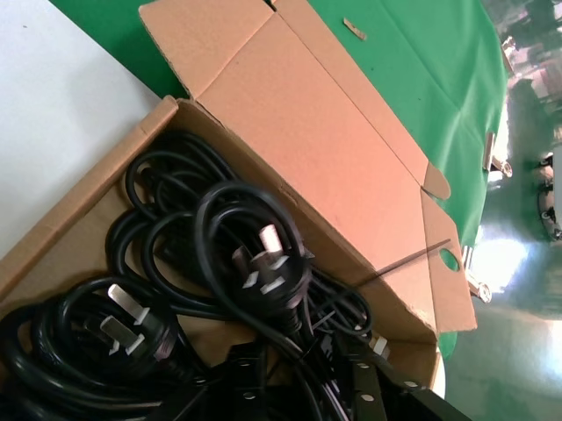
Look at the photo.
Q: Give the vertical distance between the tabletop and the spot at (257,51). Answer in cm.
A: Approx. 3.3 centimeters.
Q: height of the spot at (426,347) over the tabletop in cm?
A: Approx. 5.9 centimeters.
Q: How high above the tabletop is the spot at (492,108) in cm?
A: Approx. 0.0 centimeters.
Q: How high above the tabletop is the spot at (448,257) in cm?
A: Approx. 4.1 centimeters.
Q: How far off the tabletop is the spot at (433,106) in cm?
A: Approx. 0.0 centimeters.
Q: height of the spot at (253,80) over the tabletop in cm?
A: Approx. 4.2 centimeters.
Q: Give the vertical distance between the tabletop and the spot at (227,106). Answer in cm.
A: Approx. 5.6 centimeters.
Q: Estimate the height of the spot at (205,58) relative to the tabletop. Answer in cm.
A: Approx. 5.0 centimeters.
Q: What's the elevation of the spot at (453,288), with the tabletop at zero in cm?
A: Approx. 5.4 centimeters.
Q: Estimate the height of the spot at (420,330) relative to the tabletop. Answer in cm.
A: Approx. 6.0 centimeters.
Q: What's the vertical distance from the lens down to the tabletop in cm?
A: Approx. 21.0 centimeters.
